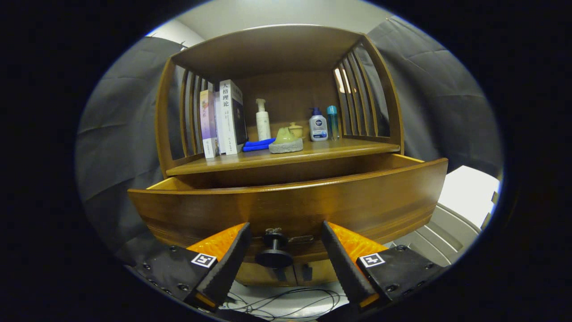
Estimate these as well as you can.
Prompt: Tell me the distance between the camera and the surface at x=209, y=194.
[A] 5.2 in [B] 2.6 in
Response: [A] 5.2 in

Prompt: Tell me whether the surface at x=195, y=89 is closer to the camera than the surface at x=331, y=208.
[A] Yes [B] No
Response: [B] No

Prompt: depth from camera for the surface at x=169, y=153
[A] 4.8 in [B] 10.2 in [C] 7.0 in [D] 14.9 in
Response: [B] 10.2 in

Prompt: How much distance lies between the surface at x=269, y=227 and the surface at x=169, y=153, point to point?
[A] 6.2 in [B] 12.3 in
Response: [B] 12.3 in

Prompt: The surface at x=343, y=198 is it farther from camera than the surface at x=355, y=256?
[A] Yes [B] No
Response: [A] Yes

Prompt: Kindly provide the distance between the surface at x=343, y=198 and the surface at x=195, y=89.
[A] 22.0 in [B] 10.1 in
Response: [A] 22.0 in

